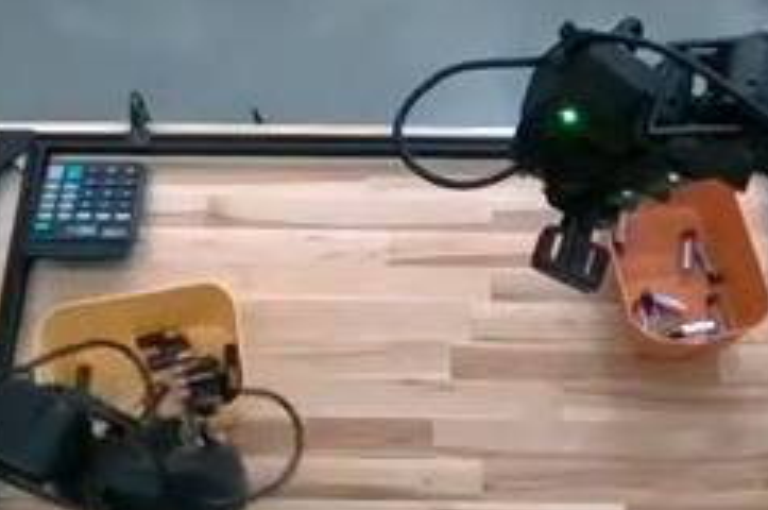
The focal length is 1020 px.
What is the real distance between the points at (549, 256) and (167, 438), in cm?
38.6
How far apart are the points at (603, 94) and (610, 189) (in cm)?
11.1
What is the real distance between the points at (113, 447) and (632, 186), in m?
0.422
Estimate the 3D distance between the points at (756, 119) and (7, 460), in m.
0.540
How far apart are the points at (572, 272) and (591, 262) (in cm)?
1.8
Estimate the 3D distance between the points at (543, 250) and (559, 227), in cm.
2.0
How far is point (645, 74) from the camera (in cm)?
62.5
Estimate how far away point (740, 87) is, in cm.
59.1
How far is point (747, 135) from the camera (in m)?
0.588
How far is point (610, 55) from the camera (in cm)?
61.4
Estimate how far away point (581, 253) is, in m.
0.741
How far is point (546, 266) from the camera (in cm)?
73.6
